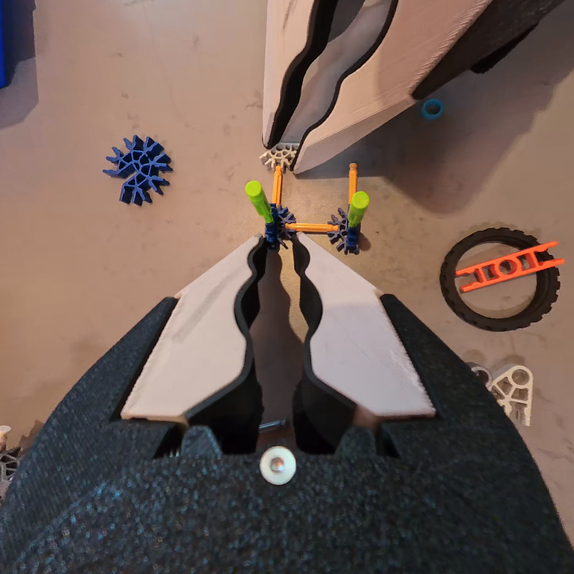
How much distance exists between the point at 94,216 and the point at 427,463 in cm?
18.9

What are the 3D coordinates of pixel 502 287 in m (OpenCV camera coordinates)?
(0.096, -0.001, 0.137)

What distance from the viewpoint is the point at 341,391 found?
0.07 metres

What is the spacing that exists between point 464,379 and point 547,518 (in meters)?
0.03

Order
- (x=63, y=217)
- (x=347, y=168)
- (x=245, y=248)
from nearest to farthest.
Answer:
(x=245, y=248) < (x=347, y=168) < (x=63, y=217)

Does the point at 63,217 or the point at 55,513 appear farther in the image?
the point at 63,217

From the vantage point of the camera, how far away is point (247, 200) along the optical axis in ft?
0.51

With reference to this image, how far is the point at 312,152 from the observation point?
13.2 cm

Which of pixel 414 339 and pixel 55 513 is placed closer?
pixel 55 513

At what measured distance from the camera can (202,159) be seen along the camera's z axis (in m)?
0.16

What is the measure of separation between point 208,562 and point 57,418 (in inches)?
1.69

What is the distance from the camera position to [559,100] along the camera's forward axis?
0.448 feet

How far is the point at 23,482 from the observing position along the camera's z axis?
0.05m

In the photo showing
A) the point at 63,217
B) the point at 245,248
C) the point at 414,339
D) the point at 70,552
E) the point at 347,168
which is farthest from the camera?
the point at 63,217

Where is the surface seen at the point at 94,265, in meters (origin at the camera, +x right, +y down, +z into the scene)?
(-0.107, -0.013, 0.168)

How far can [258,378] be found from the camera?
5.98 inches

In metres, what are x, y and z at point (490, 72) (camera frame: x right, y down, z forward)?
(0.097, -0.104, 0.141)

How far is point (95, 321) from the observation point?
0.545 feet

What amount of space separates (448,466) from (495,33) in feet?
0.36

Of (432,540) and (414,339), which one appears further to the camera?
(414,339)

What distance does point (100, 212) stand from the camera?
6.64 inches

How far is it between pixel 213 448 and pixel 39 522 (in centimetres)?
2.8

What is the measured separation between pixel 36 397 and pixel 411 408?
0.642 ft
